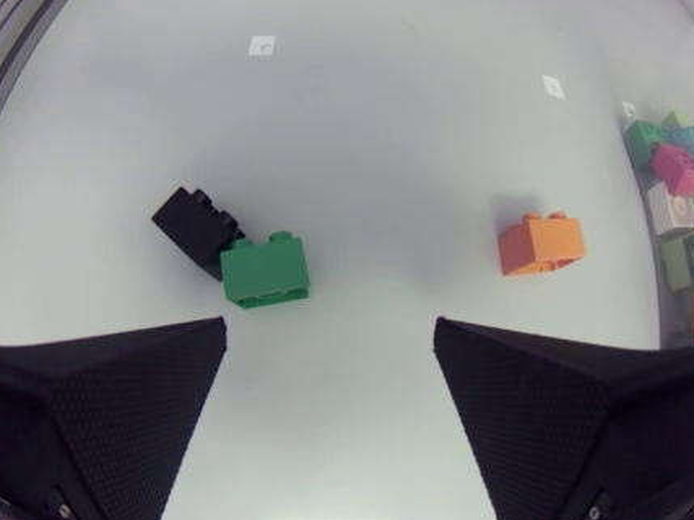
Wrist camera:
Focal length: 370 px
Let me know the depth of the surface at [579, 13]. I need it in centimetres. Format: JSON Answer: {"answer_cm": 24.2}
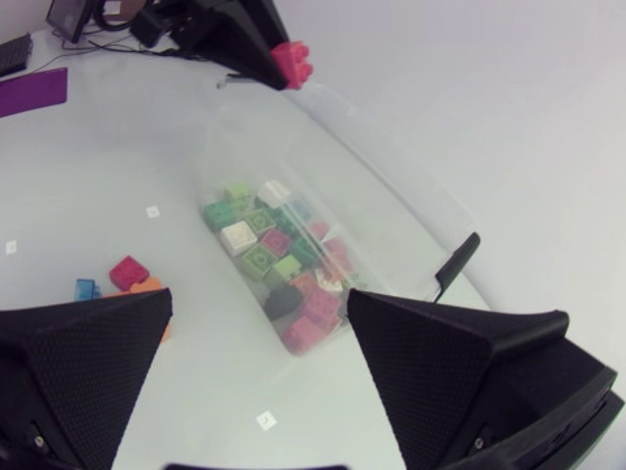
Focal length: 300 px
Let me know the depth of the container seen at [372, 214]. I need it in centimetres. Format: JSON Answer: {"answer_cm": 35.5}
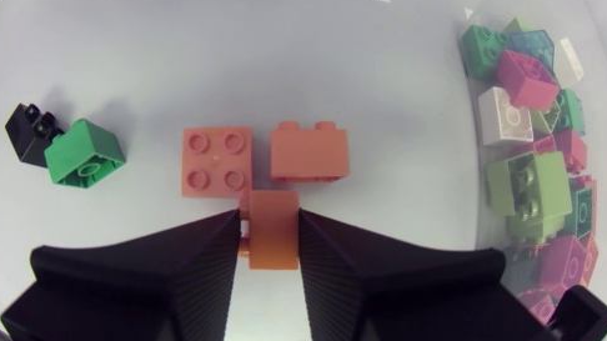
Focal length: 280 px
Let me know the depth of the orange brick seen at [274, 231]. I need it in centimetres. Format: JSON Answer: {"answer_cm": 10.5}
